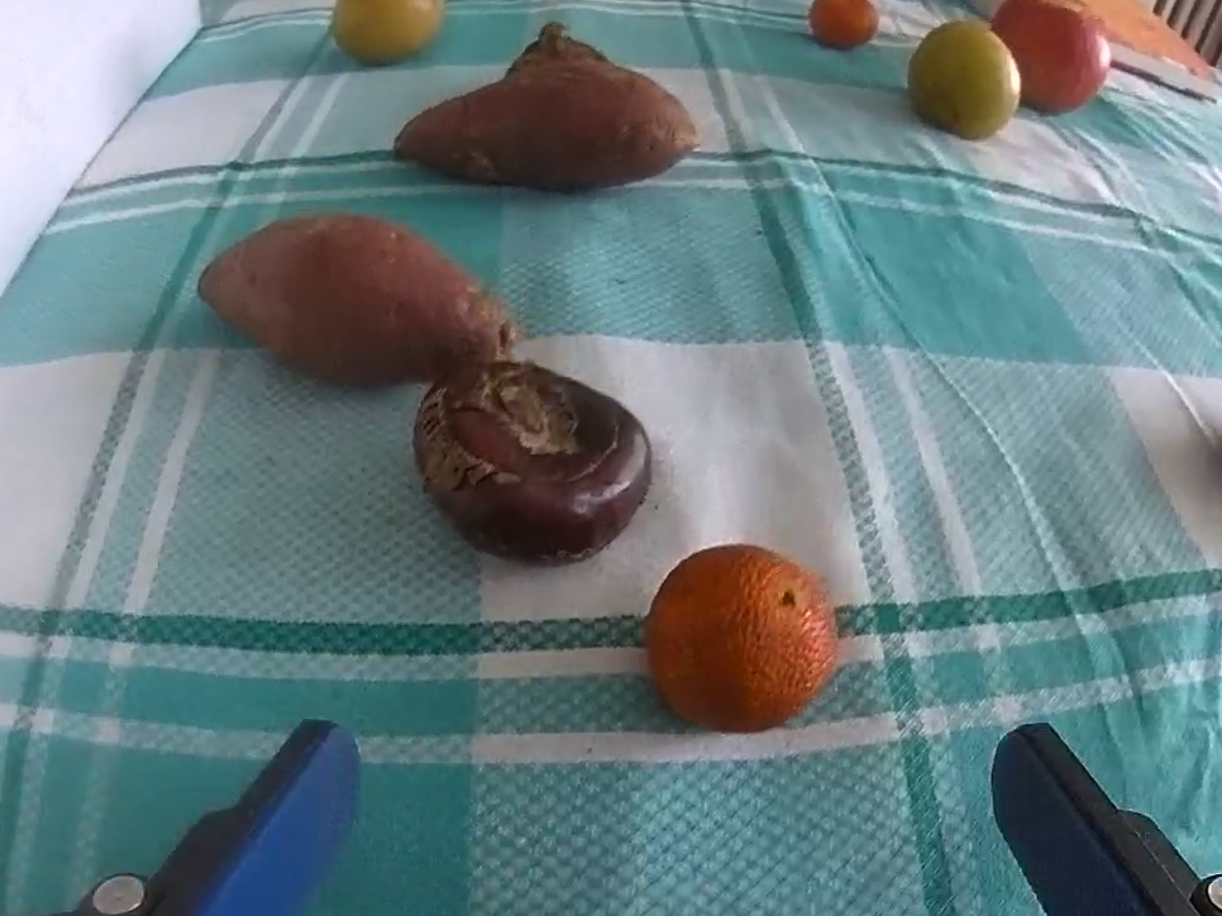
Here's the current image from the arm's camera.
Starting above the tiny orange @ (744, 637), does the gripper need to move left in the image to reach the red apple @ (1060, 48)?
No
A shout from the camera bounces off each object. Which of the tiny orange @ (744, 637) or the red apple @ (1060, 48) sends its echo back quicker?
The tiny orange
Which object has less sideways clearance from the picture's right border, the tiny orange @ (744, 637) or the red apple @ (1060, 48)?
The red apple
Is it correct to say that the tiny orange @ (744, 637) sits nearer to the camera than the green fruit @ (962, 71)?
Yes
